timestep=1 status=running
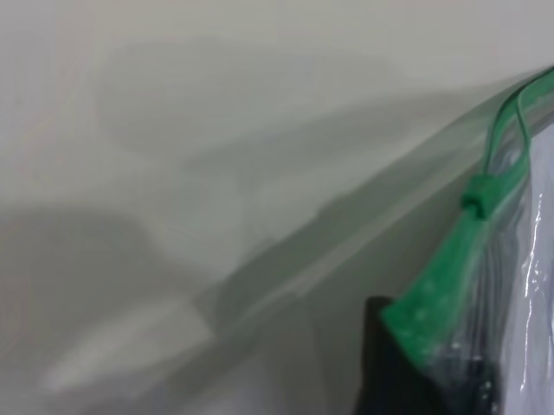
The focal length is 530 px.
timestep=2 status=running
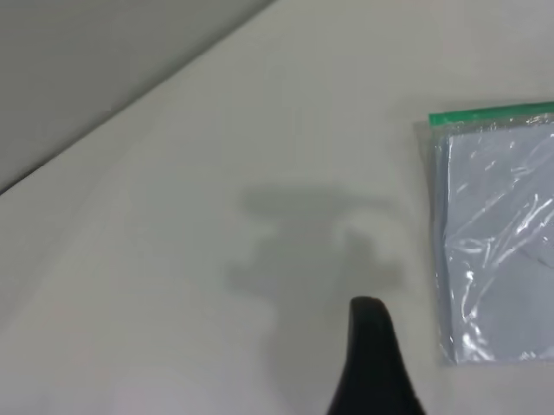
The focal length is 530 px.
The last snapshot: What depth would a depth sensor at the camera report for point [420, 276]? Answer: roughly 50.6 centimeters
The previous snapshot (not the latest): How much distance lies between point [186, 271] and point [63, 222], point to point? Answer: roughly 3.2 centimeters
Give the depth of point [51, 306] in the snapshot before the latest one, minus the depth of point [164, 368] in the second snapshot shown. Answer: -40.9 centimeters
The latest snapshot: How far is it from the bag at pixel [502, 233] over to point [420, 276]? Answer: roughly 8.4 centimeters
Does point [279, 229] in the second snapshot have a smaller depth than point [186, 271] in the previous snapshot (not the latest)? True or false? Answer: false
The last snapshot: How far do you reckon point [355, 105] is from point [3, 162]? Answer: roughly 34.1 centimeters
